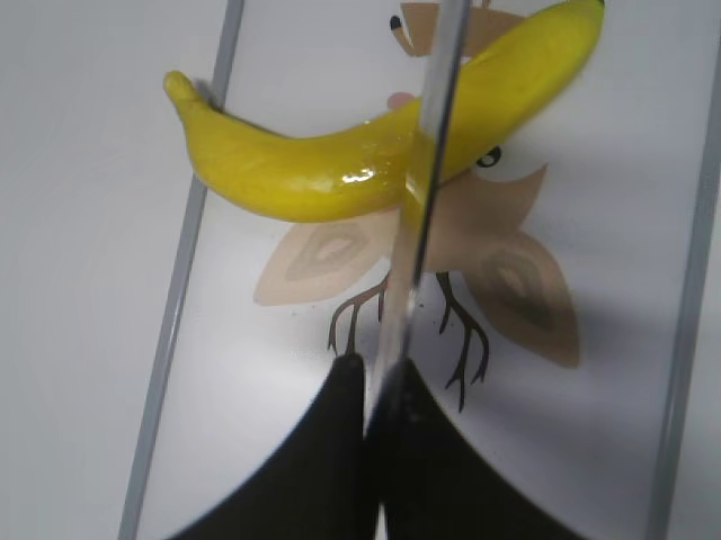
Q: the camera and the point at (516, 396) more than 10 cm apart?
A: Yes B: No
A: A
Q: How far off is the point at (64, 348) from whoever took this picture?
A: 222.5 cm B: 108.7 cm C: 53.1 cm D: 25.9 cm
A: D
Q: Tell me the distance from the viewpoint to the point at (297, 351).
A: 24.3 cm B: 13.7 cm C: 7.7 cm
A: A
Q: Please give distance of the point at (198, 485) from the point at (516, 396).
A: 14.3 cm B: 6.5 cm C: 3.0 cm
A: A
